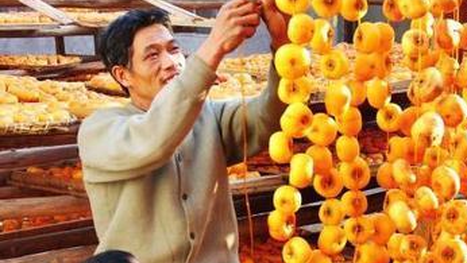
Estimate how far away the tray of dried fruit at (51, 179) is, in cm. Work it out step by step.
Edge pixels: (8, 178), (82, 178)
True size ≈ 32.8 cm
Size in the image = 82 - 8 = 74 px
Focal length ≈ 840 px
Depth = focal length · true size / size in the image = 840 · 32.8 / 74 = 372.3 cm
